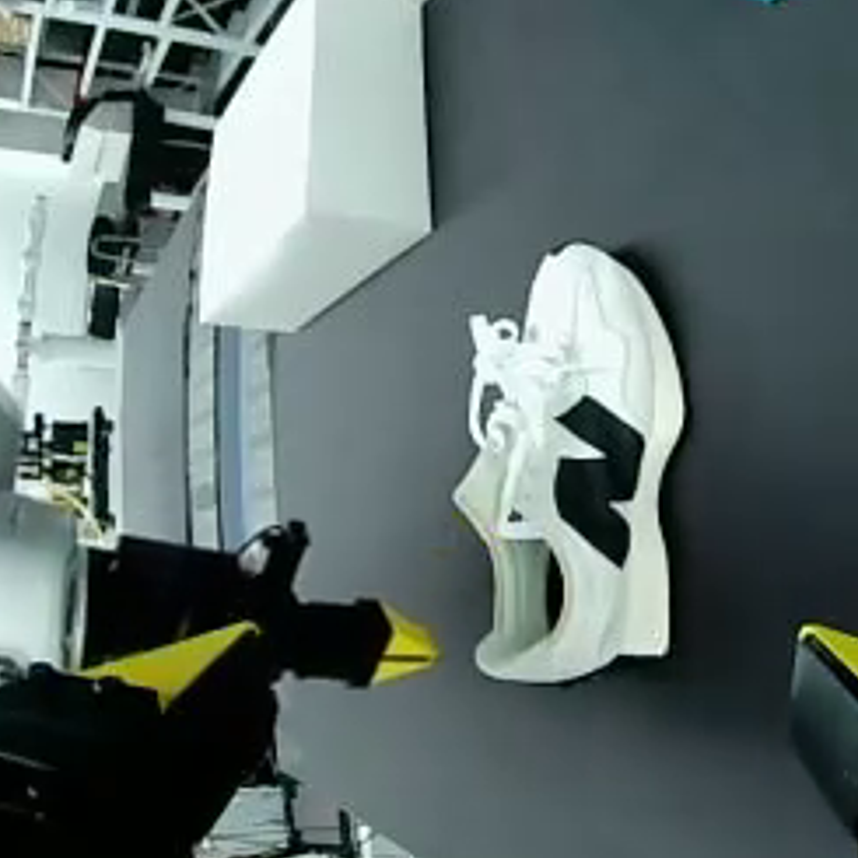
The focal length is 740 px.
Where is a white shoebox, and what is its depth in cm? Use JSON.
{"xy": [320, 194], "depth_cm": 65.0}
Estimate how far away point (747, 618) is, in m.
0.42
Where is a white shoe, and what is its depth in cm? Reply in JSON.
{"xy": [576, 439], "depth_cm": 44.8}
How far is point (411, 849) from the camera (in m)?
0.71
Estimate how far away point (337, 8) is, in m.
0.71
